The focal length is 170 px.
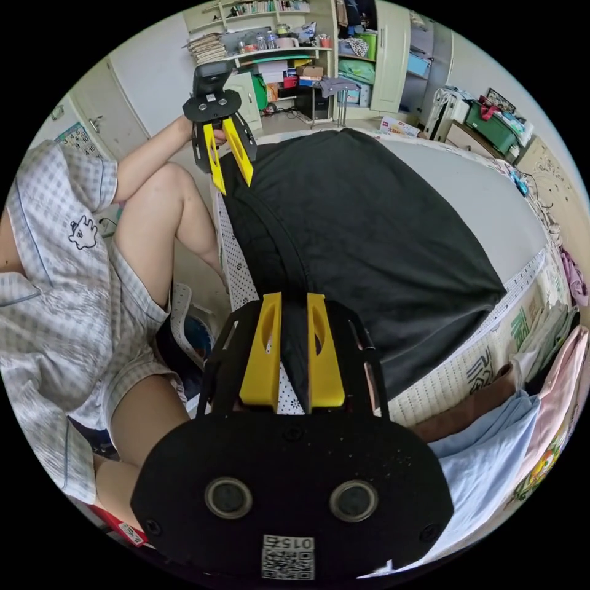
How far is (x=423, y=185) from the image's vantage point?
0.708 ft

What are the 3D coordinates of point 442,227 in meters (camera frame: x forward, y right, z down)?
(0.196, 0.231, -0.110)

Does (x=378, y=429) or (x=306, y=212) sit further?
(x=306, y=212)

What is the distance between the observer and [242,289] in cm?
22.5

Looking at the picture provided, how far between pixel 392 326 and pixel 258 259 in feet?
0.578

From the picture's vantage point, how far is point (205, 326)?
663 millimetres

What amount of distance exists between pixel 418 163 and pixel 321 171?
0.927ft

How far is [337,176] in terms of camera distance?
0.237m

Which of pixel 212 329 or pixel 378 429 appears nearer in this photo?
pixel 378 429

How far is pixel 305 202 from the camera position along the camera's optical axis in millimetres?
225

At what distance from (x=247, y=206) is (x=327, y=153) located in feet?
0.606

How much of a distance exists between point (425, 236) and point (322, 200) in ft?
0.526

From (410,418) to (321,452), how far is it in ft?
0.722

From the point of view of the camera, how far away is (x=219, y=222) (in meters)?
0.274

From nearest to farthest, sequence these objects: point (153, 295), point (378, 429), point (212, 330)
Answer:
point (378, 429) < point (153, 295) < point (212, 330)

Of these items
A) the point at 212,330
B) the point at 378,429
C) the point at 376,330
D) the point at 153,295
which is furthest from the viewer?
the point at 212,330

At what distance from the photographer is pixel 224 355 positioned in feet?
0.245

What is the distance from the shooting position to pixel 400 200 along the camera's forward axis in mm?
217

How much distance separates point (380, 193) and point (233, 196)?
0.801 feet

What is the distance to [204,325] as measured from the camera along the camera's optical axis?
66.4cm

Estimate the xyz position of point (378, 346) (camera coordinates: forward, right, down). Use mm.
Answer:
(162, 87, 49)

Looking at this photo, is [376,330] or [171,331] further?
[171,331]

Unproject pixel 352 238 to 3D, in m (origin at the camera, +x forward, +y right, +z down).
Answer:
(0.204, 0.074, -0.075)
